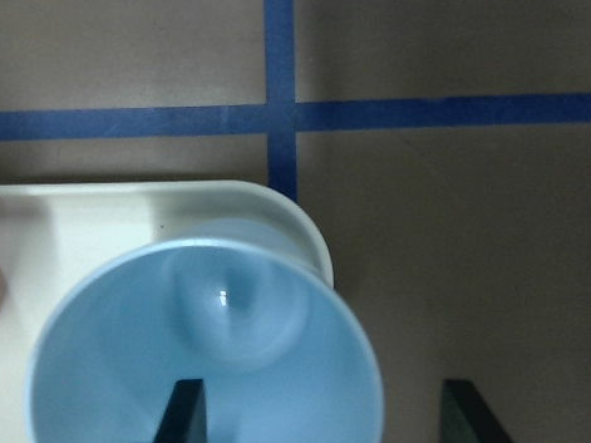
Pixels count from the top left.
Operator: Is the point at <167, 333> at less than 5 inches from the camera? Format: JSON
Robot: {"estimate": false}
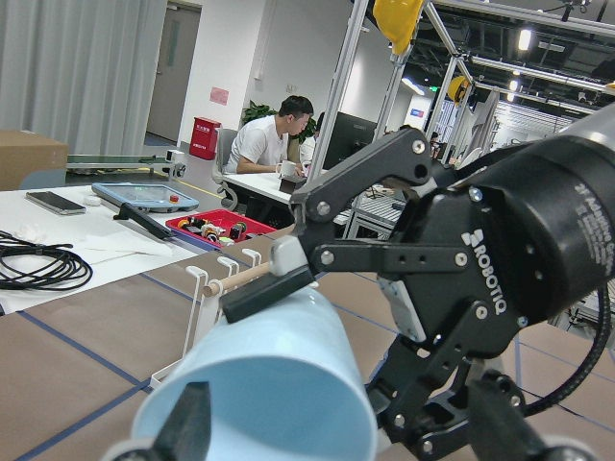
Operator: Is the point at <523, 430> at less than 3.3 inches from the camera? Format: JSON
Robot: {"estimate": false}
